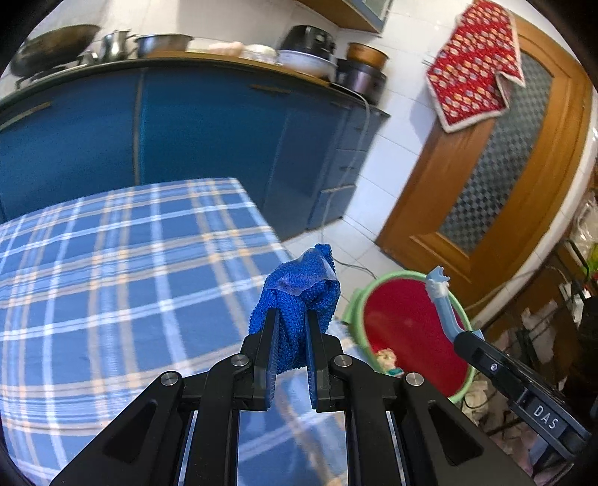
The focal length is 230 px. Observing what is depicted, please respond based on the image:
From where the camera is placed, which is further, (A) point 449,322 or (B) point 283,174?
(B) point 283,174

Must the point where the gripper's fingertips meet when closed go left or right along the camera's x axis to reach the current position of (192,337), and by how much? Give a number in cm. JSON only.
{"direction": "left", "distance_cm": 9.2}

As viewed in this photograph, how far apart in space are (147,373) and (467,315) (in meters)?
1.612

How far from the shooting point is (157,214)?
0.296 metres

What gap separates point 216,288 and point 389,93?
139.7 centimetres

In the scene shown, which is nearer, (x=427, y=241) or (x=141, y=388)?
(x=141, y=388)

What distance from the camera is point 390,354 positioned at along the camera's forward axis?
490mm

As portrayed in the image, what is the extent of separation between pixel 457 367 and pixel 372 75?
1.205 m

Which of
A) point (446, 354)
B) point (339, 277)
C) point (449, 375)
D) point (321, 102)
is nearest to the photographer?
point (449, 375)

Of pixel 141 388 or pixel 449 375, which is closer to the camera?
pixel 141 388

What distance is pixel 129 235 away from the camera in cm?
25.1

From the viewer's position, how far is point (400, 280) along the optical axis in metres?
0.382

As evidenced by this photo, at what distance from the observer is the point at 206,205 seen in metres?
0.342

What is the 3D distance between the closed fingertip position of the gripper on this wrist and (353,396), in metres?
0.073

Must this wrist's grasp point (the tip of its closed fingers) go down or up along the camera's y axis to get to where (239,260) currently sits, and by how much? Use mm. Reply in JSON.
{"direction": "up", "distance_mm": 29}

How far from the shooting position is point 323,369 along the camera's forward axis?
74 mm

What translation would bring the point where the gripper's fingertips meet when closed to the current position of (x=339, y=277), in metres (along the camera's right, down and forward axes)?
(0.228, 0.078, 1.012)

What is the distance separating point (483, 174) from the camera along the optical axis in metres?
0.831

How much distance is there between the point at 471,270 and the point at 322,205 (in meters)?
0.962

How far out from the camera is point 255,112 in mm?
570

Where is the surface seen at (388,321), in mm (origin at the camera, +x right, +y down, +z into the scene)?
(205, 143, 456)

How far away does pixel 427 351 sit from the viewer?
0.403 metres

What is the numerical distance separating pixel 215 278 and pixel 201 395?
7.39 inches

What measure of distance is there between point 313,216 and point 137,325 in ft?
3.712

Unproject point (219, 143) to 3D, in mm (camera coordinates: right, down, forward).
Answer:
(-206, -310, 560)

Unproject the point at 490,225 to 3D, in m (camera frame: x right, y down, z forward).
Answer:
(1.066, -0.165, 0.905)

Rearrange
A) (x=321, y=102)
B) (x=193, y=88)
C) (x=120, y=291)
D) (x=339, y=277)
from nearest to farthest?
1. (x=120, y=291)
2. (x=193, y=88)
3. (x=321, y=102)
4. (x=339, y=277)
